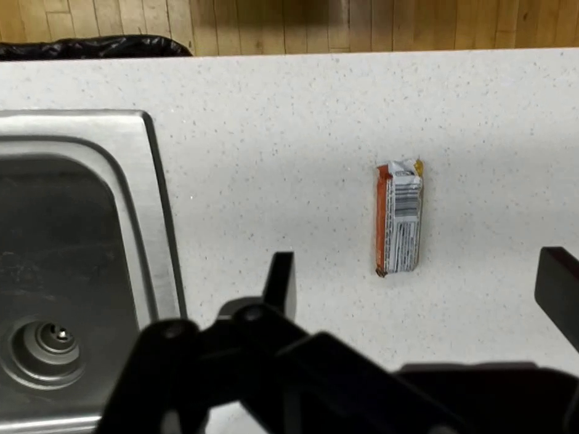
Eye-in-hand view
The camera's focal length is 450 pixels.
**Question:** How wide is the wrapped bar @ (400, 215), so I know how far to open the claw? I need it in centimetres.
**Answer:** 4 centimetres

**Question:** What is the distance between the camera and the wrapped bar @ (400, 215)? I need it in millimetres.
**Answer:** 430 millimetres

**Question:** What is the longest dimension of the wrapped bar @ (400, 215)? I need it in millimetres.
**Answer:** 109 millimetres

